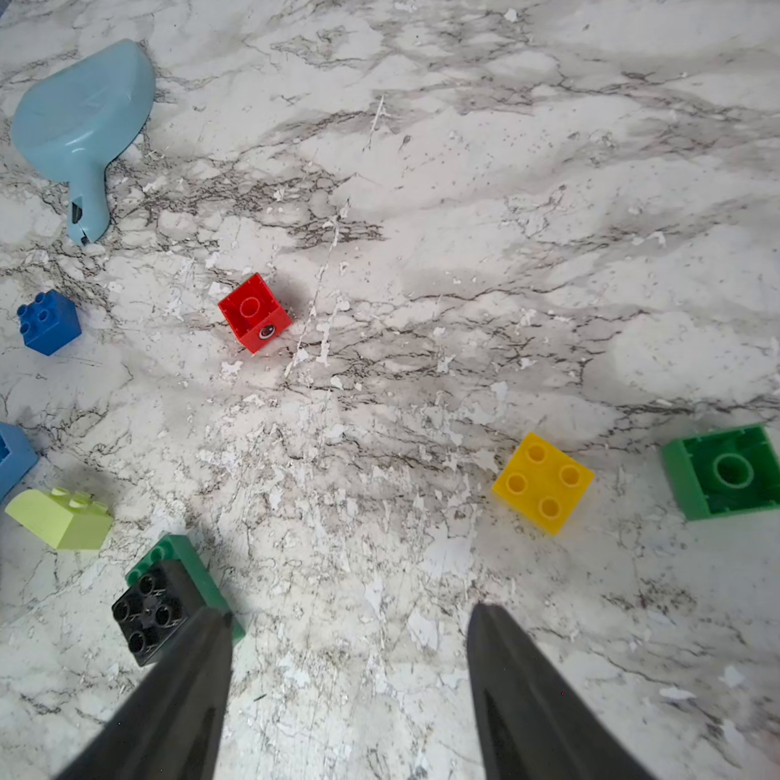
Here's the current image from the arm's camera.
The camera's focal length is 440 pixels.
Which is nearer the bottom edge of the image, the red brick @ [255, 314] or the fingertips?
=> The fingertips
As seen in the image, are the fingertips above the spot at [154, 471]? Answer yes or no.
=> No
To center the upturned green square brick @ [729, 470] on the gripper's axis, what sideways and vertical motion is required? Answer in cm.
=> 16.3 centimetres right, 2.3 centimetres down
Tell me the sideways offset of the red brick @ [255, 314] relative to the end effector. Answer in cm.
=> 5.2 centimetres left
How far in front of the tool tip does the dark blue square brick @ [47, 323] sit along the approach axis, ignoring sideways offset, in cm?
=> ~23.0 centimetres
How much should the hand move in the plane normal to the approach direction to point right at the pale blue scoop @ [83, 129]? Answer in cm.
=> 21.1 centimetres left, 10.5 centimetres up
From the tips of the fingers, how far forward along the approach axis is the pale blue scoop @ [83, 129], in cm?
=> ~34.1 centimetres
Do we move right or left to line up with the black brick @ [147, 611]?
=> Left
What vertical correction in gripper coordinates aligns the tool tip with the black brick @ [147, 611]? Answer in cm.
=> 9.2 centimetres down
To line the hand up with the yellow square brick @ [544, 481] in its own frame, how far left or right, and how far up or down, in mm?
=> 92 millimetres right, 35 millimetres down
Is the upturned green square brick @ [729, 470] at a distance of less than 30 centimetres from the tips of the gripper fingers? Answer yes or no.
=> Yes
